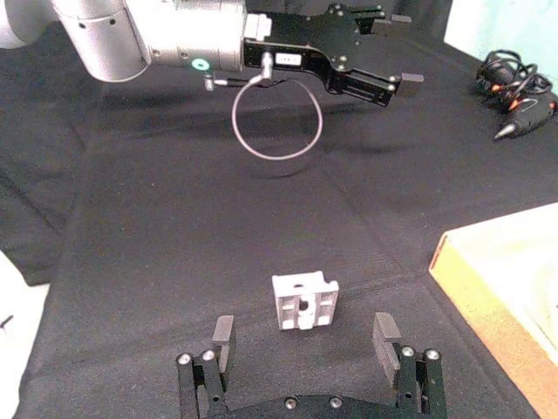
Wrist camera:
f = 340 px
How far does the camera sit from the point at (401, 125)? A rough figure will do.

~41cm.

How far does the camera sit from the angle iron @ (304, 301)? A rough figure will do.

~20cm.

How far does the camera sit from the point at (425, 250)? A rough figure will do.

~27cm.

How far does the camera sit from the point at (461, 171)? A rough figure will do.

~34cm.

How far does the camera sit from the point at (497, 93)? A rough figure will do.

~42cm.

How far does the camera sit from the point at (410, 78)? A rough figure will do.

~27cm.

